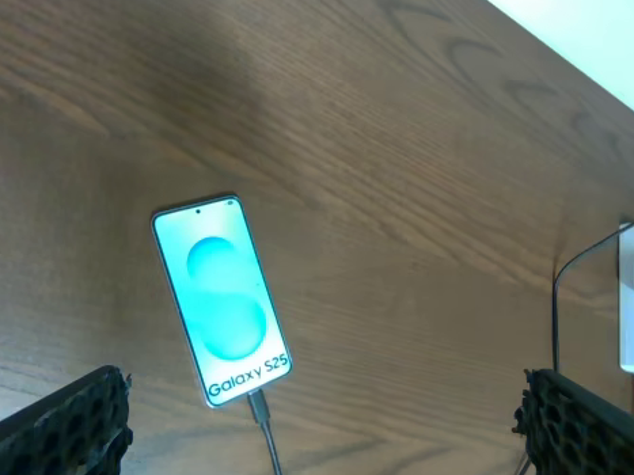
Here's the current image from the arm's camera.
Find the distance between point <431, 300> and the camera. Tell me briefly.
The range from the camera to point <431, 300> is 43.6 centimetres.
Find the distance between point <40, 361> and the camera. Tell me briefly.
The range from the camera to point <40, 361> is 27.7 centimetres.
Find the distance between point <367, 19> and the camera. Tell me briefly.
The range from the camera to point <367, 19> is 45.3 centimetres.
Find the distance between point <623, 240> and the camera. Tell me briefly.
The range from the camera to point <623, 240> is 61.2 centimetres.
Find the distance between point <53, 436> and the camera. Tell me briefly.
The range from the camera to point <53, 436> is 7.2 centimetres.
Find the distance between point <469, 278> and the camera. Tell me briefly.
The range from the camera to point <469, 278> is 46.5 centimetres.
